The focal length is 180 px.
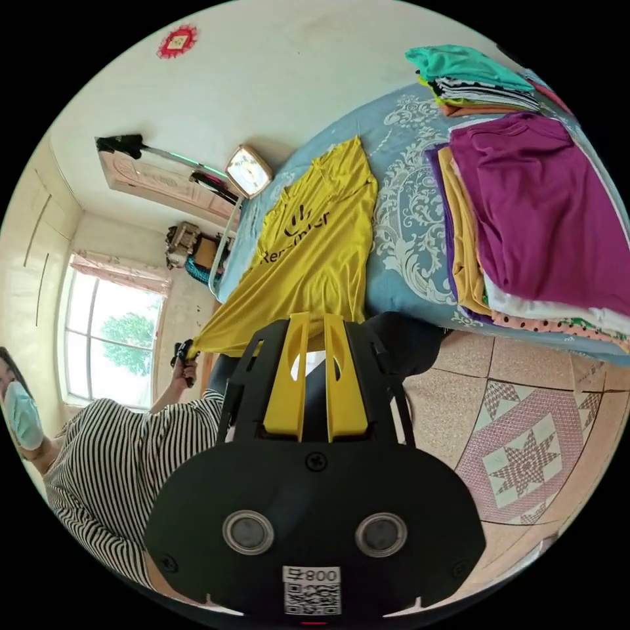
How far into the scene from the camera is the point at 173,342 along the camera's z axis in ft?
8.74

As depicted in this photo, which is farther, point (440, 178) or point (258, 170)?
point (258, 170)

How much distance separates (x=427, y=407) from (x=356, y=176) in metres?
0.91

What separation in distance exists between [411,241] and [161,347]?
12.201 ft

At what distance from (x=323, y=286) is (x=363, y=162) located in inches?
16.15

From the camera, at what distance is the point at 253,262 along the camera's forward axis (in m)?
0.82

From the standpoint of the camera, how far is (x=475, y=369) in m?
0.55

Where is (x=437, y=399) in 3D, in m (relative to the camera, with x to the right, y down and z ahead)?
(0.508, 0.340, 0.641)

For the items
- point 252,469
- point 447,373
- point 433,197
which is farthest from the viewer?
point 447,373

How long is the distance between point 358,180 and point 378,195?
0.10 meters

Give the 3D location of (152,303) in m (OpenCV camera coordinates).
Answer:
(-2.905, -0.287, 2.448)

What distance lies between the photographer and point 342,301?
396 millimetres

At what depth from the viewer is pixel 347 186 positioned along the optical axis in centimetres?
44.9

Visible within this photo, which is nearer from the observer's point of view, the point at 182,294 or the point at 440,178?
the point at 440,178

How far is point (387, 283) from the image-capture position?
0.32m

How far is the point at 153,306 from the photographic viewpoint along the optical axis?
2.47 metres

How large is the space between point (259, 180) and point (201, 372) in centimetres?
340.4

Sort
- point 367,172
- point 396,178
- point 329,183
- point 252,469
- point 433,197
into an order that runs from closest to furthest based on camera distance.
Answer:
point 252,469 < point 433,197 < point 396,178 < point 367,172 < point 329,183

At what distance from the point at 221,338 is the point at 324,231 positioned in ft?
1.67

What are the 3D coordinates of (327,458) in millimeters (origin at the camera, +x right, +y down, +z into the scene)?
(3, 41, 46)

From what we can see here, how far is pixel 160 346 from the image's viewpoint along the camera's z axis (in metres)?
2.51

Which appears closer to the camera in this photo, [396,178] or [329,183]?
[396,178]

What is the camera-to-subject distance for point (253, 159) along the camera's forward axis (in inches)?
35.74
